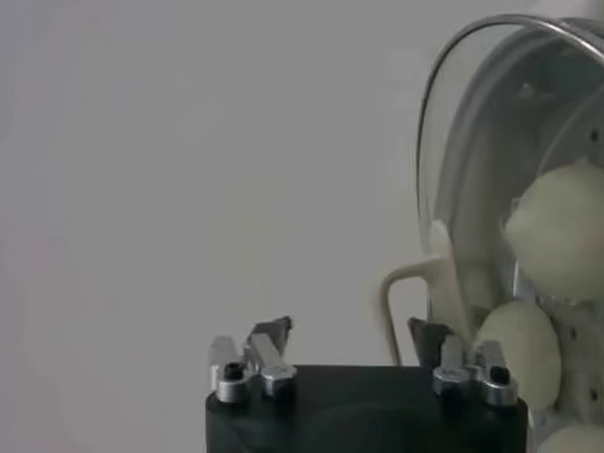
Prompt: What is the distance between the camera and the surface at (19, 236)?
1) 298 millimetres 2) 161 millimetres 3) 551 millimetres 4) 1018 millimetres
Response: 3

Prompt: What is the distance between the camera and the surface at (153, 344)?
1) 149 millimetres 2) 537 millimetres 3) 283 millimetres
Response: 2

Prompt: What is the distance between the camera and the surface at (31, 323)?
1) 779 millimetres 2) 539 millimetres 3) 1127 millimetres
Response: 2

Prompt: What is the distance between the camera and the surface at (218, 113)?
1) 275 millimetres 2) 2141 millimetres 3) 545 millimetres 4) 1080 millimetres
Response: 3

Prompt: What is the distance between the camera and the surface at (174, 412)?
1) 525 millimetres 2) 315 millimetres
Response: 1

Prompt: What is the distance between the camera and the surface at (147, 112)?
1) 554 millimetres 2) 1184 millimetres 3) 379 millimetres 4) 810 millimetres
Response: 1

